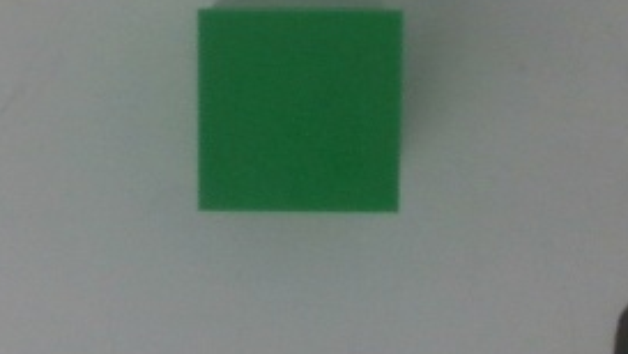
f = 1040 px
(1) Compute the depth of pixel (x=412, y=334) in camera coordinates.
1. 44.6 cm
2. 30.7 cm
Solution: 2
(2) Which one is farther, camera-wise: the green cube seen at (x=302, y=109) or pixel (x=88, y=10)?
1. the green cube seen at (x=302, y=109)
2. pixel (x=88, y=10)
Solution: 2
(3) Tell me the distance between pixel (x=88, y=10) and the green cube seen at (x=302, y=109).
1. 30.9 cm
2. 20.1 cm
3. 13.0 cm
4. 8.5 cm
Solution: 4
(4) Which is more close to camera, pixel (x=205, y=155) or pixel (x=116, y=178)?
1. pixel (x=116, y=178)
2. pixel (x=205, y=155)
Solution: 2
(5) depth of pixel (x=56, y=258)
1. 14.6 cm
2. 7.0 cm
3. 30.2 cm
Solution: 3
